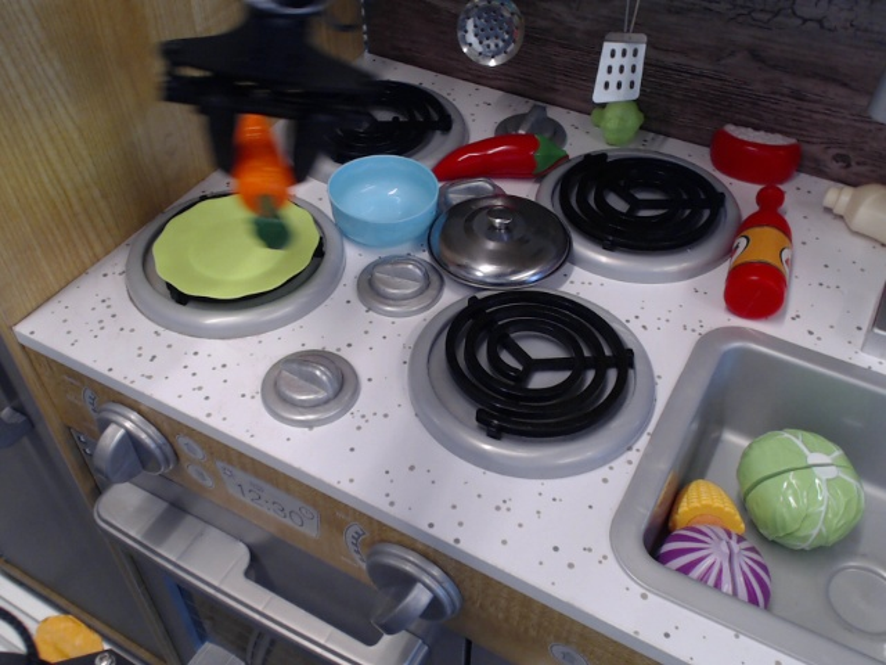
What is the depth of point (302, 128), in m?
0.419
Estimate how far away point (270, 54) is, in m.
0.383
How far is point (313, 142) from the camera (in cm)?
42.7
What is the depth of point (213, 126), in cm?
41.1
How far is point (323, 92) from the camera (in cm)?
41.8
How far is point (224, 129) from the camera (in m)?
0.413
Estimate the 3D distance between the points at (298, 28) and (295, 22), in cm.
1.2
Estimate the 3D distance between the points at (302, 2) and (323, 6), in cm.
1.0
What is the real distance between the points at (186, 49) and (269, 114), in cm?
4.9
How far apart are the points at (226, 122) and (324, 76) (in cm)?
5.3
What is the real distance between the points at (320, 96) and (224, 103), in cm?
4.6
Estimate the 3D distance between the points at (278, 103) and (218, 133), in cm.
3.4
